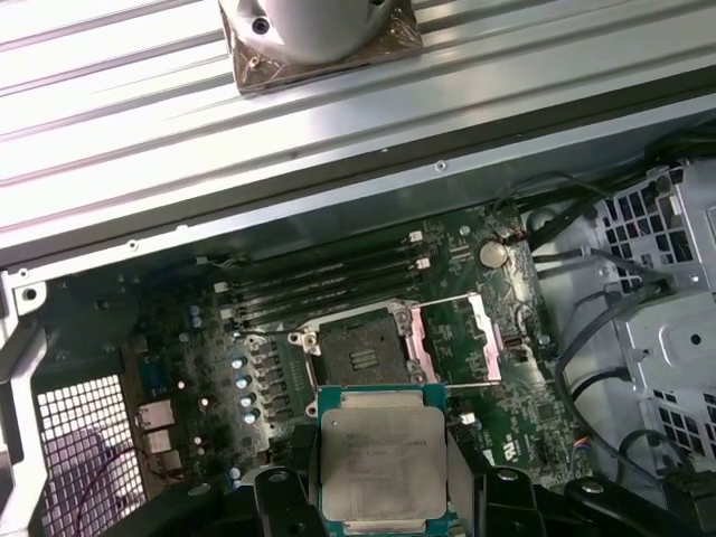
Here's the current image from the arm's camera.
point (x=451, y=339) depth value: 333 mm
the cpu cover at (x=452, y=341) depth value: 333 mm
point (x=357, y=22) depth value: 336 mm
point (x=615, y=82) depth value: 360 mm
point (x=77, y=187) depth value: 369 mm
point (x=226, y=52) depth value: 381 mm
